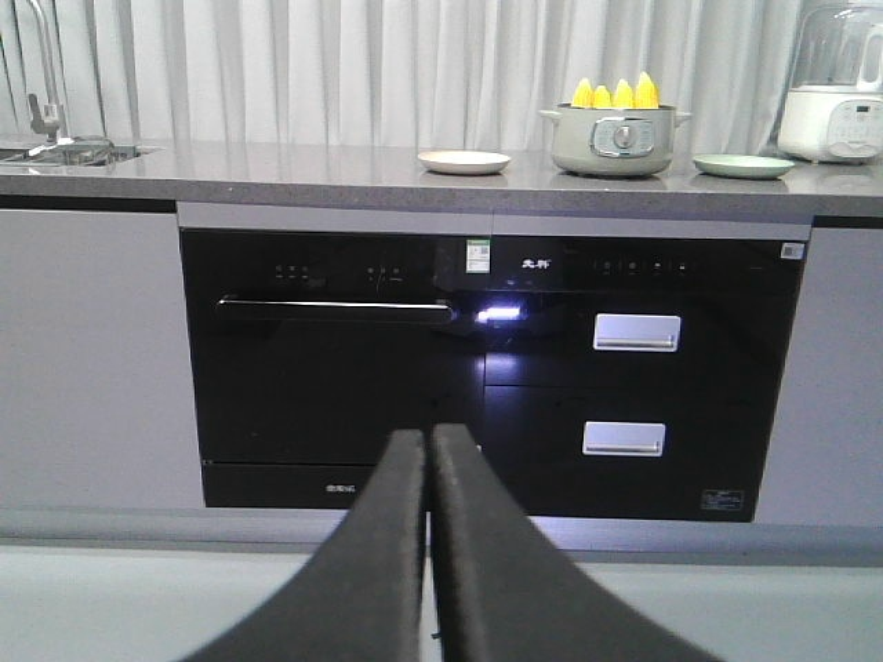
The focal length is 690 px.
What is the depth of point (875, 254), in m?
1.252
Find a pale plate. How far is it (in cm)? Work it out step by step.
Location: (449, 166)
Endpoints: (422, 162), (507, 162)
Size in the image = 507 - 422 = 85 px
True size ≈ 16.7 cm
Depth = focal length * true size / size in the image = 690 * 16.7 / 85 = 135.6 cm
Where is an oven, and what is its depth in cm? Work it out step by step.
Location: (609, 366)
Endpoints: (194, 369), (778, 380)
Size in the image = sqrt((778 - 194)^2 + (380 - 369)^2) = 584 px
True size ≈ 114.0 cm
Depth = focal length * true size / size in the image = 690 * 114.0 / 584 = 134.7 cm
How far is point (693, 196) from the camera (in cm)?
121.7
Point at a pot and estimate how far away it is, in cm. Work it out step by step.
Location: (596, 141)
Endpoints: (554, 139), (673, 142)
Size in the image = sqrt((673 - 554)^2 + (142 - 139)^2) = 119 px
True size ≈ 22.4 cm
Depth = focal length * true size / size in the image = 690 * 22.4 / 119 = 129.9 cm
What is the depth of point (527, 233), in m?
1.255
